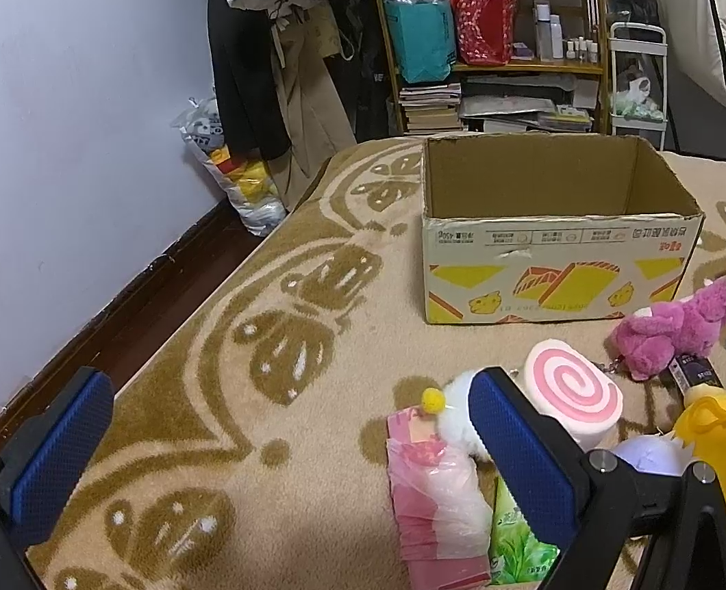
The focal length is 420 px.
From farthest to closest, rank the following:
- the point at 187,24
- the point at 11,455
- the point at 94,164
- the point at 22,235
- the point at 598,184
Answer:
the point at 187,24
the point at 94,164
the point at 22,235
the point at 598,184
the point at 11,455

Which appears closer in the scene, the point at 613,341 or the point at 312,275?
the point at 613,341

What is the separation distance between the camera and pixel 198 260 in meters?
1.330

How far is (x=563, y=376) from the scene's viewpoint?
9.90 inches

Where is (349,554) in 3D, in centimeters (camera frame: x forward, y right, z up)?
(22.8, -0.1, -16.2)

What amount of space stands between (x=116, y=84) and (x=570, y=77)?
1365 millimetres

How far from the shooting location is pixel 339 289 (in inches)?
16.84

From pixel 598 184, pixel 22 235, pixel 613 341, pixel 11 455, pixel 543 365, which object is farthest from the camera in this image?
pixel 22 235

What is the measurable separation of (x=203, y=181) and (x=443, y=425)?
128.3cm

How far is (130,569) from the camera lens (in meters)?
0.220

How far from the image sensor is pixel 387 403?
1.040 feet

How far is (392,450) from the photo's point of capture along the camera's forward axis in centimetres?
26.9

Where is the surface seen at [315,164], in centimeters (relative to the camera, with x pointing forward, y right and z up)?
(129.8, -14.6, 41.5)

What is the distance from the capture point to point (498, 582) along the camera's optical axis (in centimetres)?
18.7

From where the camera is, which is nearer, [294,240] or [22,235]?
[294,240]

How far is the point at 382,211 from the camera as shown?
20.60 inches

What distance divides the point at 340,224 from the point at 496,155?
221 mm

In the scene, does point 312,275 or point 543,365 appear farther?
point 312,275

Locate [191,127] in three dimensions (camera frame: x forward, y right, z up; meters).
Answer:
(1.087, -0.491, 0.485)

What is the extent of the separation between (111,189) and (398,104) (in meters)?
0.896

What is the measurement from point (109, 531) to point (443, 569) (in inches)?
9.32

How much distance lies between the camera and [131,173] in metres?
1.035

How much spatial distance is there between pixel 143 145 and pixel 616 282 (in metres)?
1.199
